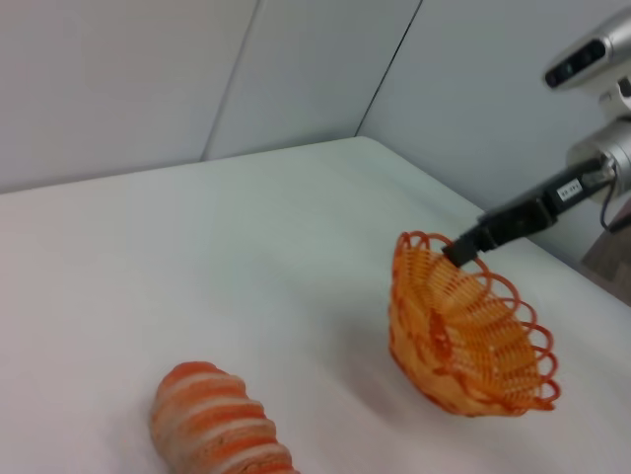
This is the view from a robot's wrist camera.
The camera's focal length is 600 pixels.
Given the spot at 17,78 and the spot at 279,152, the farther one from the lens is the spot at 279,152.
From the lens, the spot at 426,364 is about 41.7 cm away.
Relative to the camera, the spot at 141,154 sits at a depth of 60.6 cm.
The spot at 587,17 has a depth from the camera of 80.2 cm.
